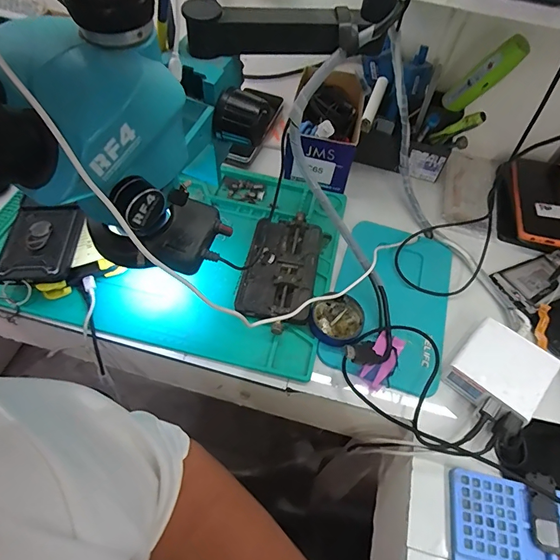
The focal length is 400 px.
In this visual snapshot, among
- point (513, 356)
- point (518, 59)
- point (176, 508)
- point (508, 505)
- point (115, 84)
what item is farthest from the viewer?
point (518, 59)

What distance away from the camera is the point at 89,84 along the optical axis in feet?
0.75

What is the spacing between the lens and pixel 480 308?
1.619 ft

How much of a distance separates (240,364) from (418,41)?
0.49 m

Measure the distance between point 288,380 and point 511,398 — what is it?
0.23m

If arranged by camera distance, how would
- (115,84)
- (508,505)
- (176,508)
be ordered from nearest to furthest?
(115,84) → (176,508) → (508,505)

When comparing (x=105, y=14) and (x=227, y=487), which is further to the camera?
(x=227, y=487)

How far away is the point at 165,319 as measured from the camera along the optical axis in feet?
1.50

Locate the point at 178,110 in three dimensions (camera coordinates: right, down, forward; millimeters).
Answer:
(-69, -115, 271)

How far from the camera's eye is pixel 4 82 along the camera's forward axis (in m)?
0.24

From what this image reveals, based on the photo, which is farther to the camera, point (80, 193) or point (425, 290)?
point (425, 290)

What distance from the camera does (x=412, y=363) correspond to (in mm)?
450

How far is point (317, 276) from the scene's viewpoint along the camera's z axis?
501 millimetres

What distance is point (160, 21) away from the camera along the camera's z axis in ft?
1.16

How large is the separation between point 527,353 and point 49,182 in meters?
0.47

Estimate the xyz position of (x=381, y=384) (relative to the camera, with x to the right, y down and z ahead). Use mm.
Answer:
(110, 113, 430)

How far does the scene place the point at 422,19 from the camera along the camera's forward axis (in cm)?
52.3

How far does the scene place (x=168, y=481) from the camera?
11.54 inches

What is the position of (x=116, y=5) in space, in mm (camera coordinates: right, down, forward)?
(-95, -160, 232)

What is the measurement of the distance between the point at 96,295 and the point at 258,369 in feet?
0.69

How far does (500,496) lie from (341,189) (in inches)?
16.40

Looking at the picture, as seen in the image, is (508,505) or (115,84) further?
(508,505)

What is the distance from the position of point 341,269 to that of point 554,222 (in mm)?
308
